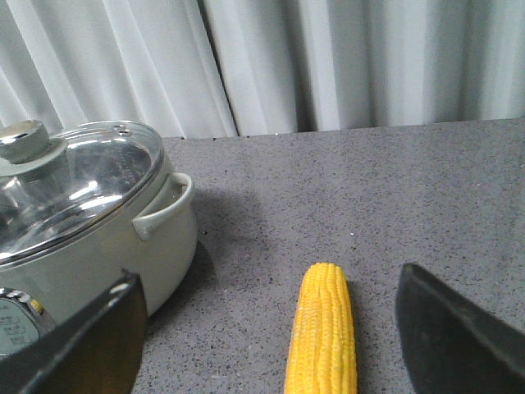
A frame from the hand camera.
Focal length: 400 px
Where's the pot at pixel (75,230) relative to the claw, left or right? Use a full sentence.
To bring the tool in line with the pot, nudge it left.
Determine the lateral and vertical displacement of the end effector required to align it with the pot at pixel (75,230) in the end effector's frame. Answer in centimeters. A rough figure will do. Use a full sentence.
Aligning the claw with the pot at pixel (75,230) in the gripper's own frame takes 15 centimeters left and 7 centimeters down.
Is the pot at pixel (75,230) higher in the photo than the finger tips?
Yes.
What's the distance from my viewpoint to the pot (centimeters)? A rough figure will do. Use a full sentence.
The distance between the camera and the pot comes out to 32 centimeters.
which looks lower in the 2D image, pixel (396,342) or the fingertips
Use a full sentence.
In the 2D image, pixel (396,342) appears lower than the fingertips.
